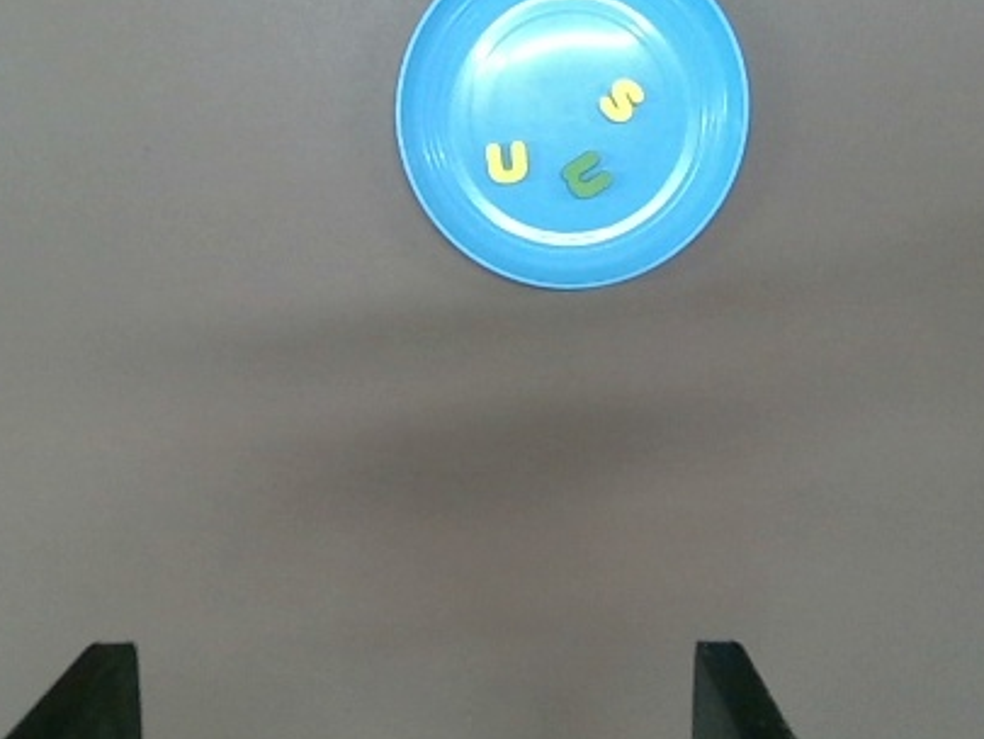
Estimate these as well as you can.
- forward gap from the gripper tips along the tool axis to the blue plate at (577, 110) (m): 0.39
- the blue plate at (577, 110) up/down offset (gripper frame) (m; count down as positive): -0.14
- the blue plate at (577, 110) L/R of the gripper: right
